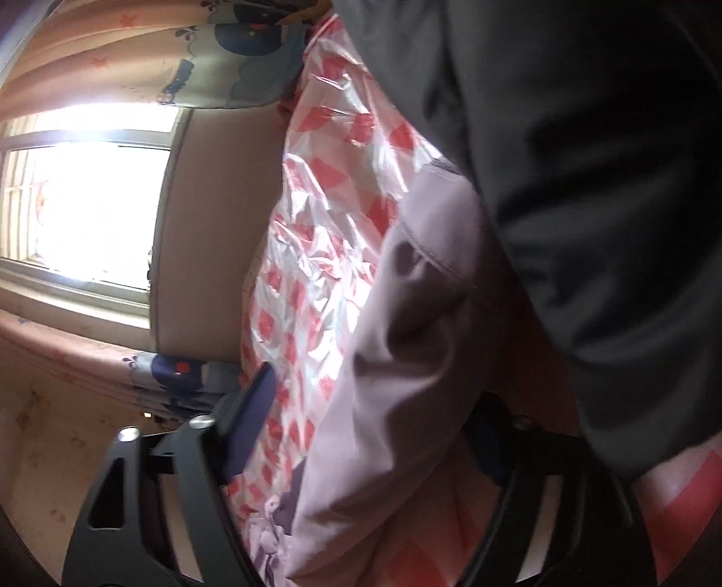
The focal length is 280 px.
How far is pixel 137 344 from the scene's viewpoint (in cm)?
86.6

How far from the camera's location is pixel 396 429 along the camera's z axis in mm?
87

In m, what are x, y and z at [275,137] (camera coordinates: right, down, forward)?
(-0.275, -0.512, 0.770)

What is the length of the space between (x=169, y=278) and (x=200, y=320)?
19.4 cm

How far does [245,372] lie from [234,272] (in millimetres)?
360

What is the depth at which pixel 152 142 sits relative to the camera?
2.216 ft

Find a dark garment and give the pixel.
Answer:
(586,180)

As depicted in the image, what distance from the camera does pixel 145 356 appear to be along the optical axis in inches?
31.97

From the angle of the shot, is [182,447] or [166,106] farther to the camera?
[166,106]

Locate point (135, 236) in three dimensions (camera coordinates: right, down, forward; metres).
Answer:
(-0.906, -0.240, 0.834)

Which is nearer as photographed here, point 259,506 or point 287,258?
point 287,258

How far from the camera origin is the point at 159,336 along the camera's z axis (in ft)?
2.873

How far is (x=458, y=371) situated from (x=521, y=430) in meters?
0.031

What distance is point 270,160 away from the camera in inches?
31.20

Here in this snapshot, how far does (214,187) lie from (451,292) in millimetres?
916

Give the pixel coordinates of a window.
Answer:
[81, 198]

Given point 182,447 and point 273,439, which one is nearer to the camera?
point 182,447

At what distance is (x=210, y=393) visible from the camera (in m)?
0.911

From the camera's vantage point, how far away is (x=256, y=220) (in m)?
0.846
